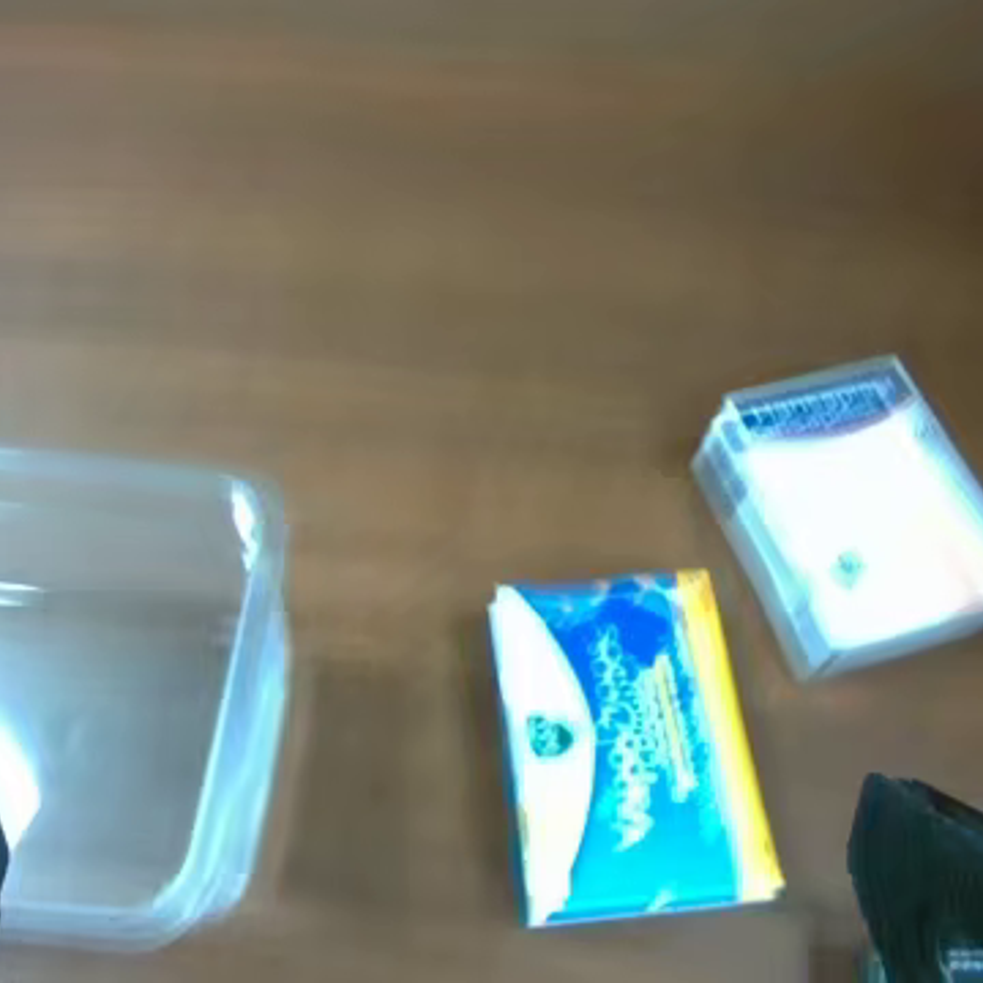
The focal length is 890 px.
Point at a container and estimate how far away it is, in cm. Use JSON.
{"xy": [880, 555], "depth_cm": 32.2}
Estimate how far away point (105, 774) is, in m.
0.323
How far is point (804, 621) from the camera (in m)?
0.335
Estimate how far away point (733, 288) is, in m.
0.440
